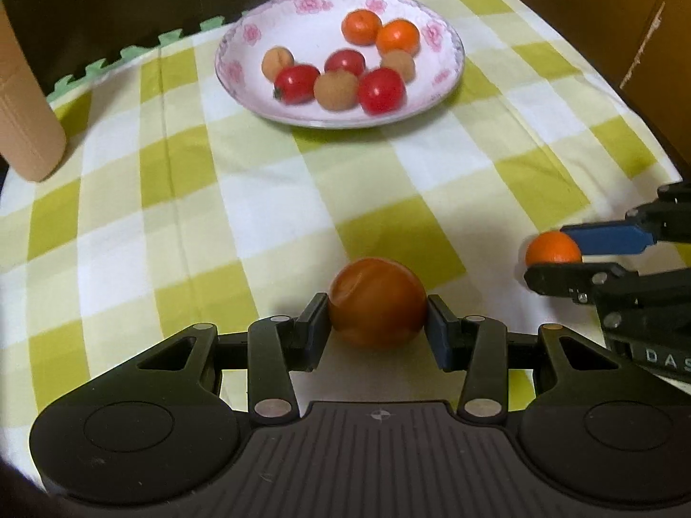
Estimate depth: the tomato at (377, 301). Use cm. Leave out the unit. 12.9
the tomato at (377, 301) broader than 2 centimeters yes
